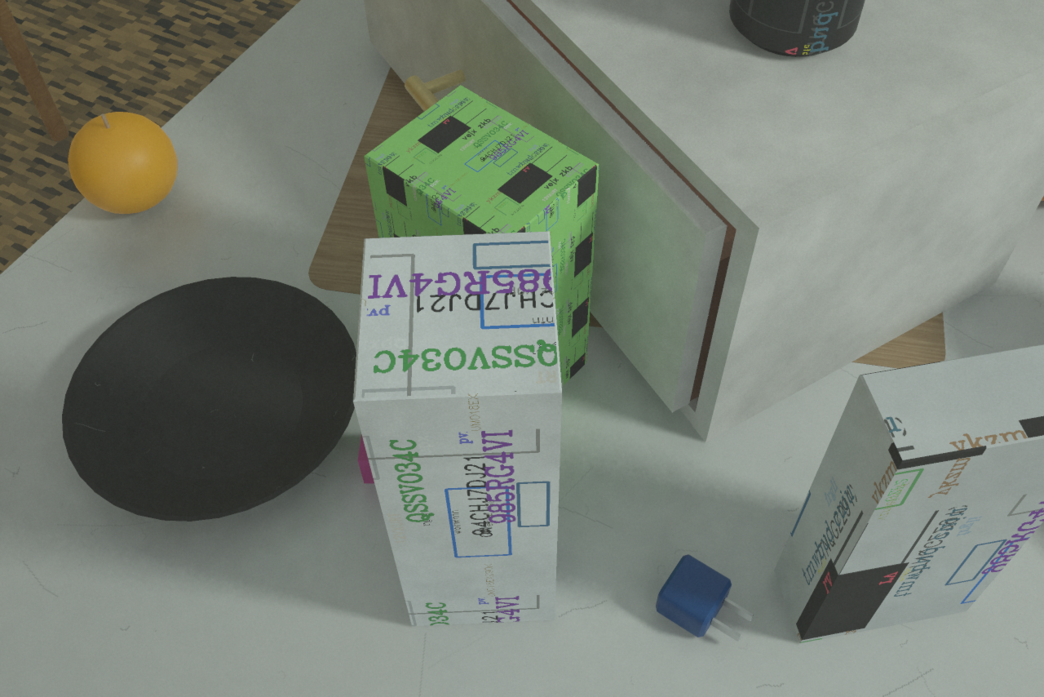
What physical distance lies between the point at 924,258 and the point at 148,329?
0.451 m

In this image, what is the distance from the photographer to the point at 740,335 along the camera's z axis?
51.3cm

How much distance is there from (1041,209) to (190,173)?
0.584 meters

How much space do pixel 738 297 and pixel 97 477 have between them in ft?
1.149

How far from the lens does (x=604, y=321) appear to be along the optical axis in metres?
0.613

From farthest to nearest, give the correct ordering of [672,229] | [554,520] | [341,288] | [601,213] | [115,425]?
[341,288], [115,425], [601,213], [672,229], [554,520]

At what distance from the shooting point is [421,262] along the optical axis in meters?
0.395

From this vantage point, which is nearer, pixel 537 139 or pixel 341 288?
pixel 537 139

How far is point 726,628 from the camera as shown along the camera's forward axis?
20.00 inches

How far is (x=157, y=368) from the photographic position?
61.7cm

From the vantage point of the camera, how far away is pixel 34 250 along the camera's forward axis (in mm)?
683

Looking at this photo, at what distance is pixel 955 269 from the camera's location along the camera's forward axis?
603 millimetres

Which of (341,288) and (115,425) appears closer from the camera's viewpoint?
(115,425)

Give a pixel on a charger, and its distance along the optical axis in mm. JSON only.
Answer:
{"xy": [697, 598], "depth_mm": 508}

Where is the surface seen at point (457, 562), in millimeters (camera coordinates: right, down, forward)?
(-29, 97, 467)

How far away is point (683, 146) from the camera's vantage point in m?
0.477

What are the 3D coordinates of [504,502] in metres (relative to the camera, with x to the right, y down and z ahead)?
(-0.007, 0.063, 0.423)

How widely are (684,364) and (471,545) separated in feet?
0.537
